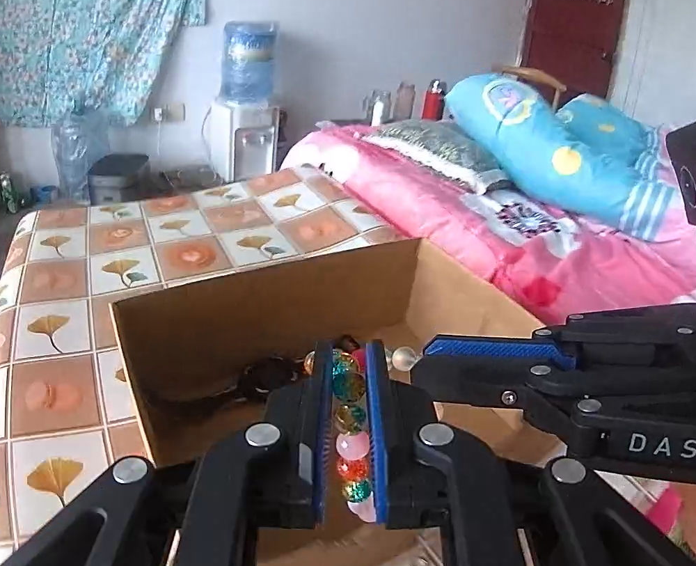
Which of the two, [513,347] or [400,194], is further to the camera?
[400,194]

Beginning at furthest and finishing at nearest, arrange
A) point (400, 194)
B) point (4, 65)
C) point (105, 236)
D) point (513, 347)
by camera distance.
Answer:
point (4, 65)
point (400, 194)
point (105, 236)
point (513, 347)

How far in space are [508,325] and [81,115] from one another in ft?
5.946

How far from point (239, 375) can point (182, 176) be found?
1780 mm

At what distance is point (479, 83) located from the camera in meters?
0.816

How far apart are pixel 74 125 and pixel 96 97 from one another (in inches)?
8.30

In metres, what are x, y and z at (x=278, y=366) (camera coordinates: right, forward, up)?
(-0.063, 0.385, -0.077)

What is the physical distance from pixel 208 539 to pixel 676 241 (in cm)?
79.7

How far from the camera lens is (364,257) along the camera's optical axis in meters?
0.408

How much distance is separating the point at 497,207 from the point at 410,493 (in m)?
0.716

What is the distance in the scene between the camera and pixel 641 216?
611 millimetres

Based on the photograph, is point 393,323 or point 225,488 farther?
point 393,323

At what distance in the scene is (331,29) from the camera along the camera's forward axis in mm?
1950

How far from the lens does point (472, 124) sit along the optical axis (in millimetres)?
837

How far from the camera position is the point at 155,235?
578mm

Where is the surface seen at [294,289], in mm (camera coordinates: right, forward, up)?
(-48, 383, -6)

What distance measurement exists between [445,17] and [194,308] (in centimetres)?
262.7

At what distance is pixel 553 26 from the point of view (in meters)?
2.359

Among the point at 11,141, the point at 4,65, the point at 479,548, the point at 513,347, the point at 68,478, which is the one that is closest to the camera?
the point at 479,548

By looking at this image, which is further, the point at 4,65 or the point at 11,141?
the point at 11,141

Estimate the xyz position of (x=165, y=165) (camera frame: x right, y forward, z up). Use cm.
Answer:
(-89.2, 189.6, 56.2)

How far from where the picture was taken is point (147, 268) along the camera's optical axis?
50.9 cm

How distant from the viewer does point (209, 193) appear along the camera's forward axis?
726 mm
